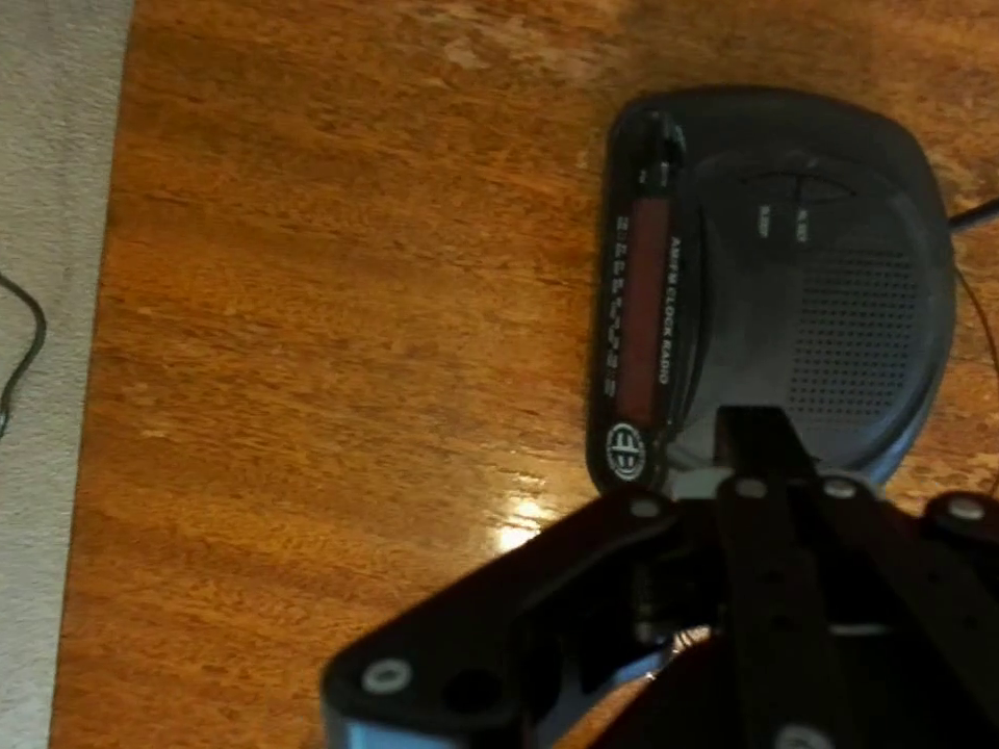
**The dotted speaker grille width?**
approximately 3.6 cm

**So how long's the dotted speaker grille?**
approximately 5.4 cm

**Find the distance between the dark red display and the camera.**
approximately 23.4 cm

